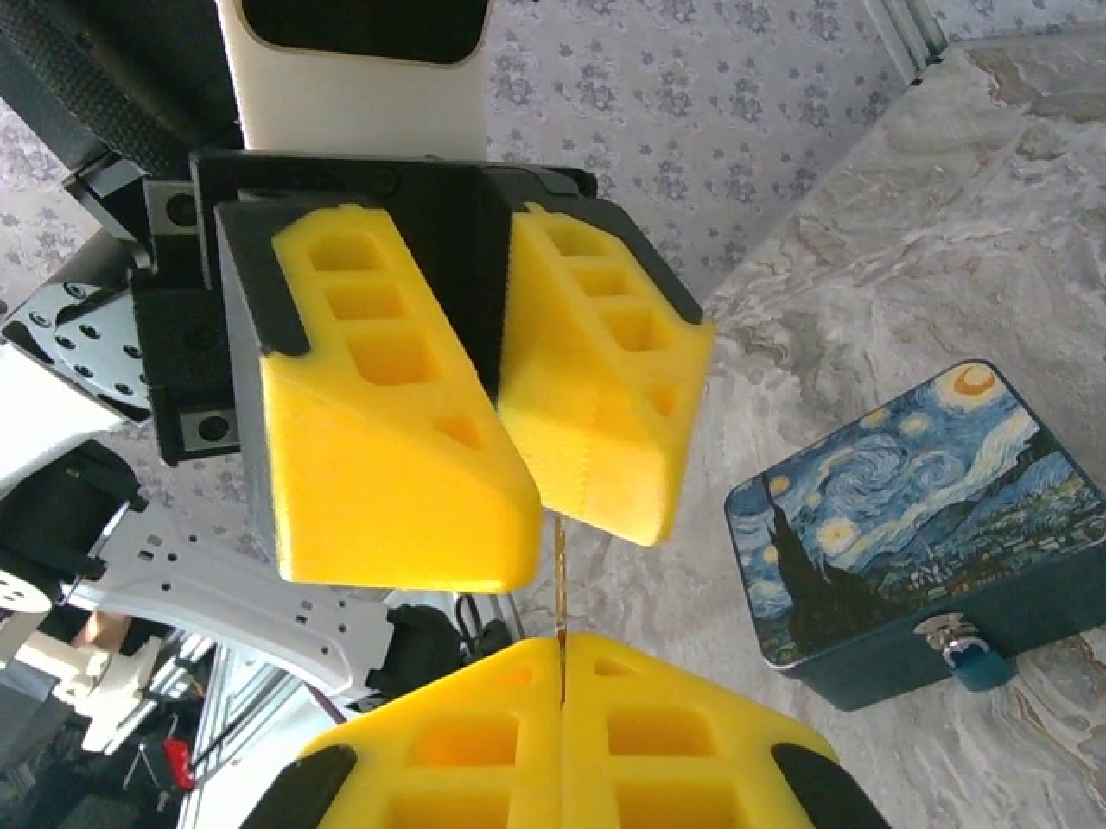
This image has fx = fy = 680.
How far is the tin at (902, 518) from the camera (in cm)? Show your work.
Physical span ≈ 15.5 cm
Opposite edges: (849, 423), (997, 688)
Span in the image = sqrt((997 - 849)^2 + (688 - 423)^2) = 304 px
Depth = focal length * physical span / span in the image = 680 * 15.5 / 304 = 34.7 cm
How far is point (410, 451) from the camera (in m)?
0.082
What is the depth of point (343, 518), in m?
0.086
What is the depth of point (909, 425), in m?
0.376
